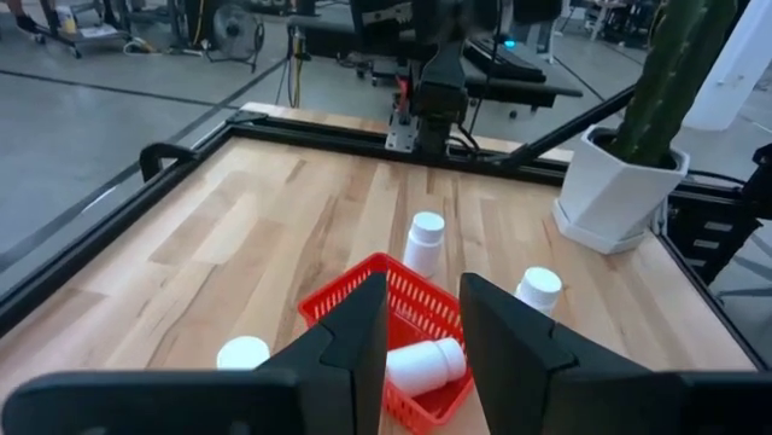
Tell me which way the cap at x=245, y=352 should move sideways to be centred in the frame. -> right
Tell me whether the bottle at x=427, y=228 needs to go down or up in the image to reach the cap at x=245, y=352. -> down
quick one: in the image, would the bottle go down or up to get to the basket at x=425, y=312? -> down
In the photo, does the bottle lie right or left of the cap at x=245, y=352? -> right
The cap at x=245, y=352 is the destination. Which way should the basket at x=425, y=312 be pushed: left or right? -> left
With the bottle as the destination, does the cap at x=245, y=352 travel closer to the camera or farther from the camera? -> farther
